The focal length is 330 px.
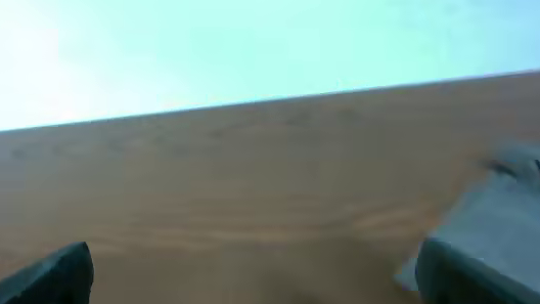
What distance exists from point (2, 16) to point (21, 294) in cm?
71.0

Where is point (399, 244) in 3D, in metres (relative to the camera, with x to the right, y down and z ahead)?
(0.129, 0.092, 0.341)

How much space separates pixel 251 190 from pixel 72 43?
1.466 ft

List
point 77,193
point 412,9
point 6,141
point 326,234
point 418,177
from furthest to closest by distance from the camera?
1. point 6,141
2. point 412,9
3. point 77,193
4. point 418,177
5. point 326,234

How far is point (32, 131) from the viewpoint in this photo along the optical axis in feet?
2.195

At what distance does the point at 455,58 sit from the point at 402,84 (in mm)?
91

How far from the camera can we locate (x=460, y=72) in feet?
1.928

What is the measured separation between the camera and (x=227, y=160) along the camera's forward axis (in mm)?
496

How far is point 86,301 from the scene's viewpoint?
0.093 m

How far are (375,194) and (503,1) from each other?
1.277ft

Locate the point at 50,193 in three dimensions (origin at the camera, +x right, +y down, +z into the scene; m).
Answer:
(-0.332, 0.064, 0.482)

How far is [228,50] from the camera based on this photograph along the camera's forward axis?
581 mm

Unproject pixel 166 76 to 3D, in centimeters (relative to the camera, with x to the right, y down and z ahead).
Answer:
(-19.6, -14.2, 61.2)

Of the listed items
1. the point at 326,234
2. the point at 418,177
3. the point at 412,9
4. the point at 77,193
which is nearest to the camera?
the point at 326,234

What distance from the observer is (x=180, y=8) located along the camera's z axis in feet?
1.786

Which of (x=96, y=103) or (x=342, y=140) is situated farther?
(x=96, y=103)

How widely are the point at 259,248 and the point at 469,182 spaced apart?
0.256 metres

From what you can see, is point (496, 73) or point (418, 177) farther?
point (496, 73)

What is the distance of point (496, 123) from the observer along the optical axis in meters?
0.485

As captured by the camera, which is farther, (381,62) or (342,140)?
(381,62)

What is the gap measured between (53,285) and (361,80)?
23.21 inches

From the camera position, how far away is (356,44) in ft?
1.863

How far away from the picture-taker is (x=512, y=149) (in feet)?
1.174
